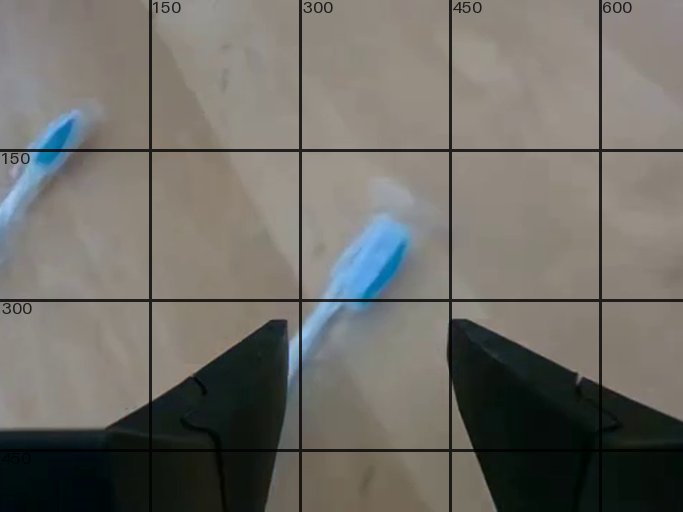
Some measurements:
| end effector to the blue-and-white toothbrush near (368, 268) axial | 3.8 cm |
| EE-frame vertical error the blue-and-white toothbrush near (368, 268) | up: 0.2 cm |
